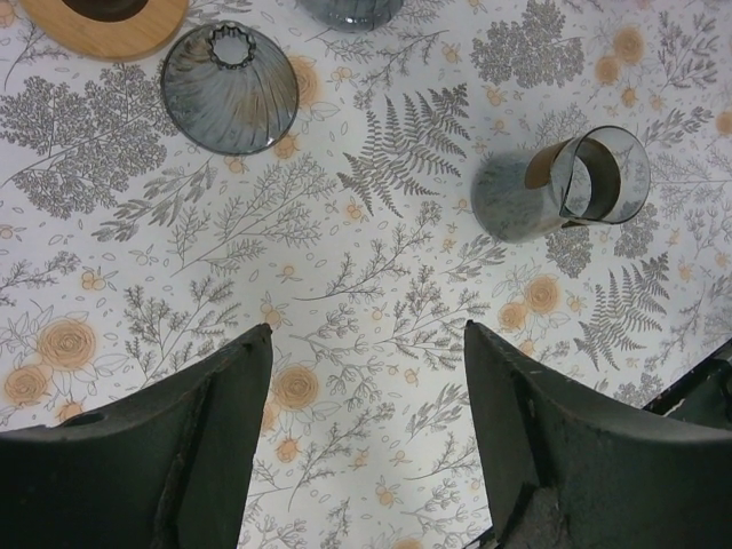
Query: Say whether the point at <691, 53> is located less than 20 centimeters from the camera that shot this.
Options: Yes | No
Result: No
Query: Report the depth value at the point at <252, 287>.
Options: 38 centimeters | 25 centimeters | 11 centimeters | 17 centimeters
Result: 38 centimeters
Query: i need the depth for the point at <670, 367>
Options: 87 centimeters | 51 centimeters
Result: 51 centimeters
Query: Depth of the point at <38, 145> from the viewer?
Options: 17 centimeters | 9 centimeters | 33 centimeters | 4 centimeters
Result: 33 centimeters
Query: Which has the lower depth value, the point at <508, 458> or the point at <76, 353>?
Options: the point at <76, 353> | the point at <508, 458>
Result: the point at <508, 458>
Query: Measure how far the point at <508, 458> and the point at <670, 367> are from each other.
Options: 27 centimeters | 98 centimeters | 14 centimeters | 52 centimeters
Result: 52 centimeters
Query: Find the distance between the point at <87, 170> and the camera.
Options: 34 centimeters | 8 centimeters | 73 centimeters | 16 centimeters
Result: 34 centimeters
